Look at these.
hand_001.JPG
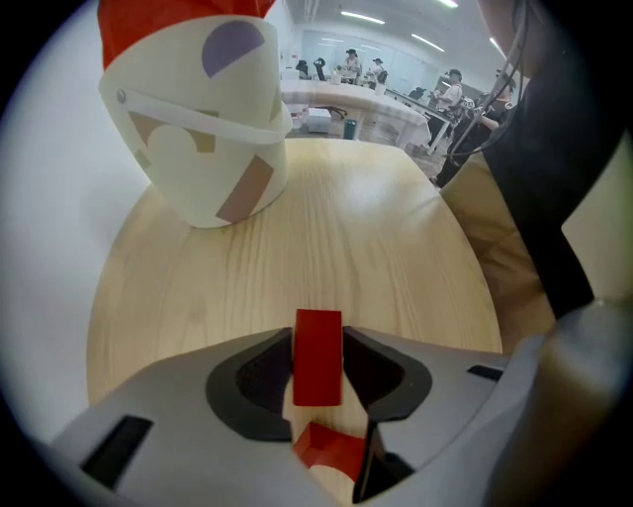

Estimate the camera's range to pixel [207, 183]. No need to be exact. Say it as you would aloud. One hundred nineteen millimetres.
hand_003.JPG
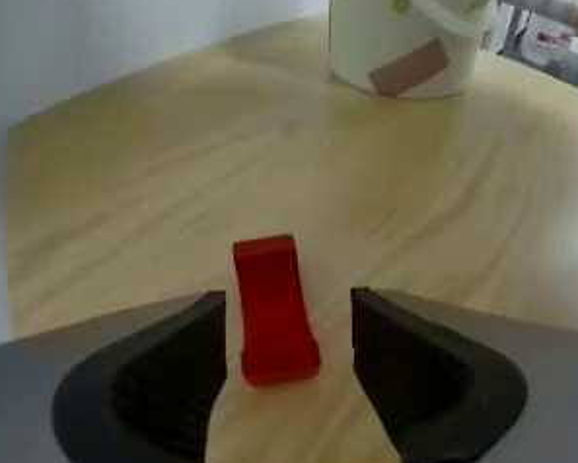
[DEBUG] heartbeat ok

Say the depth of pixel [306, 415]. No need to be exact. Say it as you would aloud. One hundred twenty-six millimetres.
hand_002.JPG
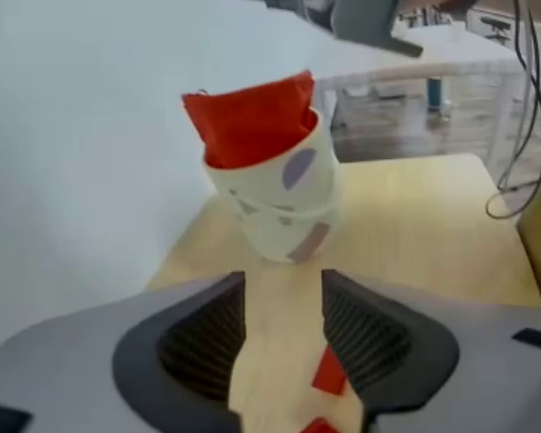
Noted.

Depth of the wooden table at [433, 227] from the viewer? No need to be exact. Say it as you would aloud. Three hundred nine millimetres.
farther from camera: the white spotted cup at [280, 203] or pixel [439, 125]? Pixel [439, 125].
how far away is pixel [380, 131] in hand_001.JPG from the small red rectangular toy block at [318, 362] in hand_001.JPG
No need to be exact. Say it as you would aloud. Three thousand five hundred sixty-one millimetres.
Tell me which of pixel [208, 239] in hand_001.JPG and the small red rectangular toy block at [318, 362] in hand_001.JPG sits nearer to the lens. The small red rectangular toy block at [318, 362] in hand_001.JPG.
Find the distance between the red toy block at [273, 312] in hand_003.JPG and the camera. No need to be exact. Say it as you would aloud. One hundred thirty-eight millimetres.
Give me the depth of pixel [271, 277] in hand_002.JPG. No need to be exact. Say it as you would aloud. Three hundred sixty-eight millimetres.
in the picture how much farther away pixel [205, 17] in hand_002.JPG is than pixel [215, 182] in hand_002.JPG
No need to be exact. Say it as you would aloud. One hundred seventy-two millimetres.
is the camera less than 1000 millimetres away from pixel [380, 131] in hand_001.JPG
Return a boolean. False
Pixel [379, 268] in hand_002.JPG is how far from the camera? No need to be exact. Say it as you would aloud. Three hundred eight millimetres.
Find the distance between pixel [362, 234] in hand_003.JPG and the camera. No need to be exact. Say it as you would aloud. One hundred eighty millimetres.
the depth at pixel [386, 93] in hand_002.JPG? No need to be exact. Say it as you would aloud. Two thousand one hundred three millimetres.
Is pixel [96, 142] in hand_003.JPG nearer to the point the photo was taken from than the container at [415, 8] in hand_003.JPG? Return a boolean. False
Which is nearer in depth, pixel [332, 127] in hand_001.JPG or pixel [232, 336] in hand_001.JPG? Pixel [232, 336] in hand_001.JPG.
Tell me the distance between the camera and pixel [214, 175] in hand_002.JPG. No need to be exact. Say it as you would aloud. Two hundred seventy-one millimetres.
